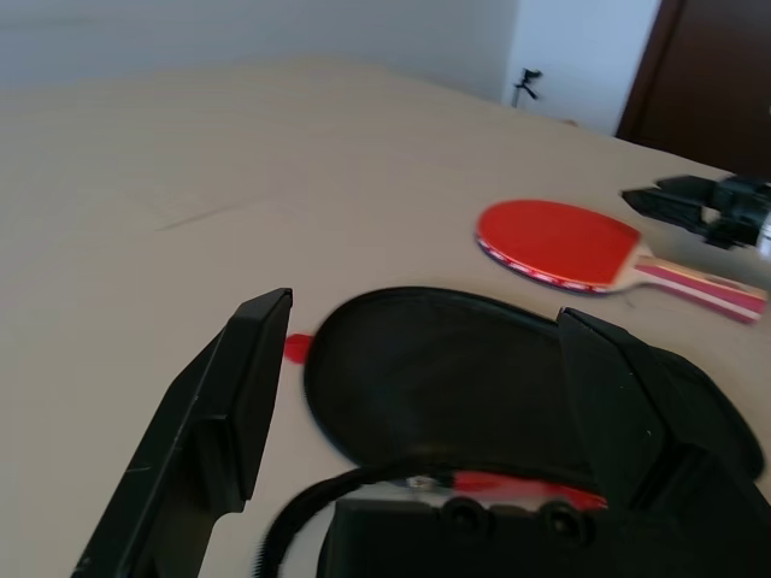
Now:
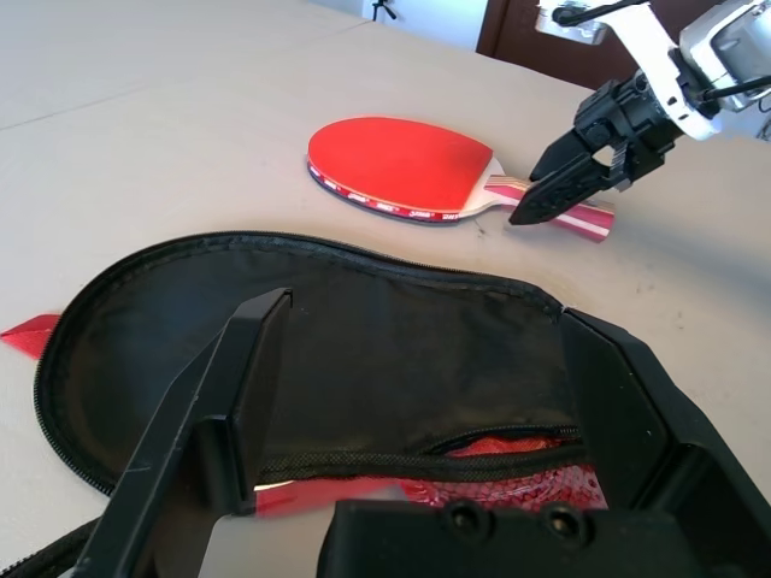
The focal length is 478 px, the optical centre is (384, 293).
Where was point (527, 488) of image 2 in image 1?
hidden
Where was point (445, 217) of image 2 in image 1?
[596, 289]
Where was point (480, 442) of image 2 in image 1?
hidden
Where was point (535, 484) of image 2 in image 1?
hidden
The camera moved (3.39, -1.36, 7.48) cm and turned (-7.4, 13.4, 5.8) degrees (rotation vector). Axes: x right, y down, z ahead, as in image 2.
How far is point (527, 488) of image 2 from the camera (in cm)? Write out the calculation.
Same point in image 1: hidden, so can't triangulate
Estimated depth ≈ 20.1 cm
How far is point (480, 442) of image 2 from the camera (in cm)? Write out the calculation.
Same point in image 1: hidden, so can't triangulate
Estimated depth ≈ 21.2 cm
